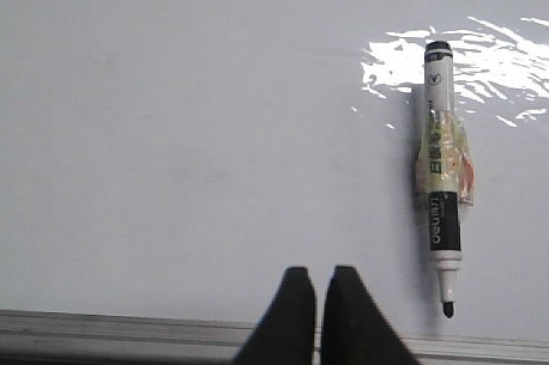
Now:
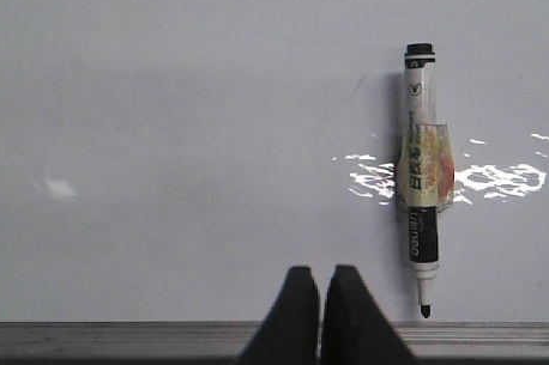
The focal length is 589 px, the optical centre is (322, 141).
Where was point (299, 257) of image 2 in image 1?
[311, 255]
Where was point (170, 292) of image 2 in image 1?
[169, 285]
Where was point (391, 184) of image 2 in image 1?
[409, 185]
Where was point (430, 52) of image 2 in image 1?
[448, 48]
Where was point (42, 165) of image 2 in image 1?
[57, 147]
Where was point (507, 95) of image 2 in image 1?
[521, 107]
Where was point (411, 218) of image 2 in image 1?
[432, 204]
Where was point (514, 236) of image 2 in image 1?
[539, 245]
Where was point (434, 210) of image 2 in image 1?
[455, 197]
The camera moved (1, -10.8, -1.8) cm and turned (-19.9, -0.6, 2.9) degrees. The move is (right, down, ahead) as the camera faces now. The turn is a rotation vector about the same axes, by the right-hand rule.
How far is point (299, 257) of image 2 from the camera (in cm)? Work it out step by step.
In image 1: (311, 255)
Lens distortion: small
Without the rotation = (311, 255) rotated by (19.9, 0.6, -2.9) degrees = (318, 49)
Disparity in y = 49 - 257 = -208 px
Pixels from centre = 49 - 141 = -92 px
Depth = (focal length * move down - pixels from centre * move ahead) / disparity = (589 * (-10.8) - (-92) * (-1.8)) / (-208) = (-6361.2 - 165.6) / (-208) = -6526.8 / (-208) = 31.4 cm
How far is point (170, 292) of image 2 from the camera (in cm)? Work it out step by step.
In image 1: (169, 285)
Lens distortion: small
Without the rotation = (169, 285) rotated by (19.9, 0.6, -2.9) degrees = (181, 85)
Disparity in y = 85 - 292 = -207 px
Pixels from centre = 85 - 141 = -56 px
Depth = (focal length * move down - pixels from centre * move ahead) / disparity = (589 * (-10.8) - (-56) * (-1.8)) / (-207) = (-6361.2 - 100.8) / (-207) = -6462 / (-207) = 31.2 cm
